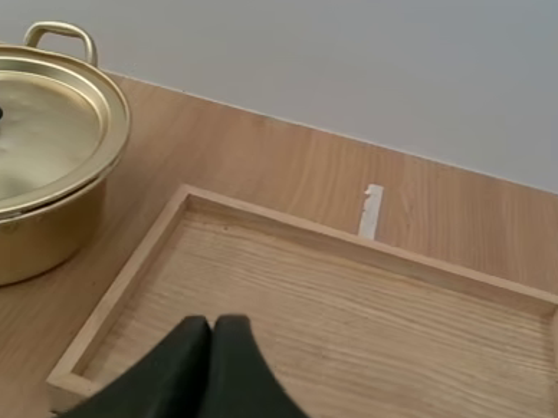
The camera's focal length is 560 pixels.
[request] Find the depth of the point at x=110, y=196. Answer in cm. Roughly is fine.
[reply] 39 cm
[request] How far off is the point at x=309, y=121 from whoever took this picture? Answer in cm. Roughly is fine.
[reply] 50 cm
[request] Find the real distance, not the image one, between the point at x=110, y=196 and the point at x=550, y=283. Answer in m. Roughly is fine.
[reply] 0.32 m
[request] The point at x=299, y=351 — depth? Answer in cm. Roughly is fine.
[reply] 31 cm
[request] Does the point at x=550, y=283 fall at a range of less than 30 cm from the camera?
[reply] No
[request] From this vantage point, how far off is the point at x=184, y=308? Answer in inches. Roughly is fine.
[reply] 13 in
